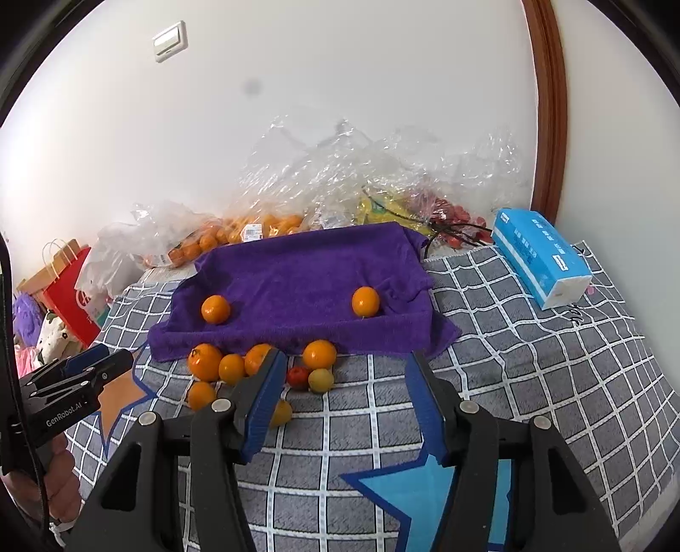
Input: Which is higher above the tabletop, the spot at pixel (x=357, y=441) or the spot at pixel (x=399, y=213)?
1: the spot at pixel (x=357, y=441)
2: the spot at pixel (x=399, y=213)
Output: 2
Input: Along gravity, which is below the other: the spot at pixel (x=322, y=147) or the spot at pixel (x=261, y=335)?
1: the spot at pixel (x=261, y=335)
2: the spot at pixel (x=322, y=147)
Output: 1
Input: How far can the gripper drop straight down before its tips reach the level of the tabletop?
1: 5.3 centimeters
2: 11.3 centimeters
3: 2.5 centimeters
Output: 2
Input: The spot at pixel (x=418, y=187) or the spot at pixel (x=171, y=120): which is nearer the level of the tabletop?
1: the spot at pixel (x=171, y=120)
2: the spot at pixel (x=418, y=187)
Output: 2
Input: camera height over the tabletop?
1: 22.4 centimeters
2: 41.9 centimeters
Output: 1
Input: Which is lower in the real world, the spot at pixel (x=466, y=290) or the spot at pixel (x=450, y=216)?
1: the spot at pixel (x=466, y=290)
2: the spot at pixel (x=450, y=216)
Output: 1
